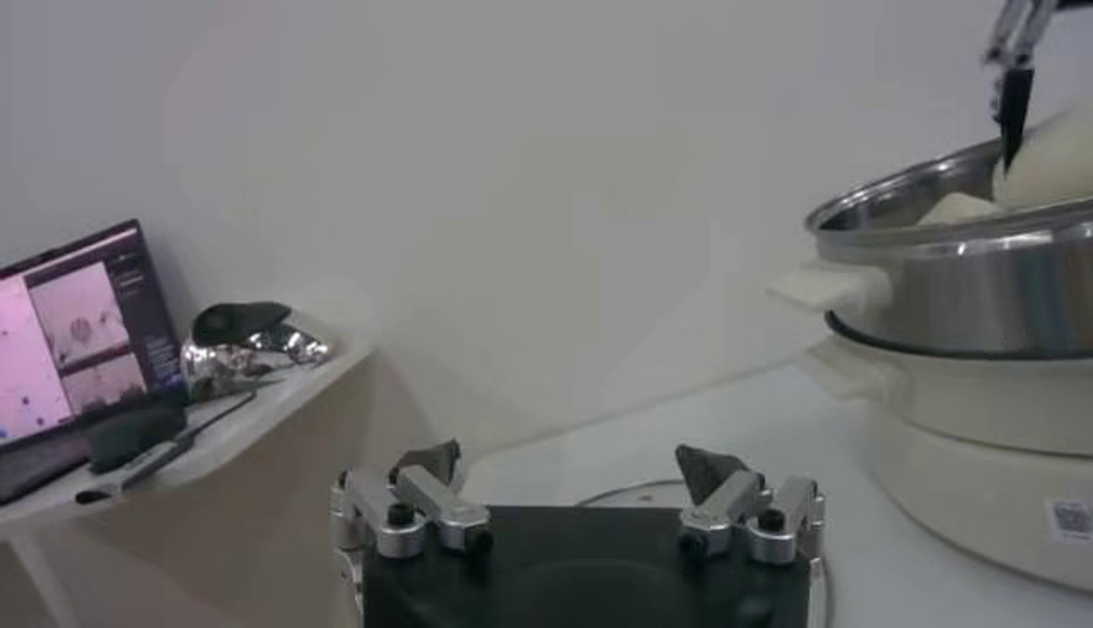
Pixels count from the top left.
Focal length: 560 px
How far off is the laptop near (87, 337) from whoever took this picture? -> 29.7 in
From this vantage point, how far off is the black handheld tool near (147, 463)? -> 17.0 in
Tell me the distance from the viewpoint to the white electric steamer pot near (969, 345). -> 11.1 in
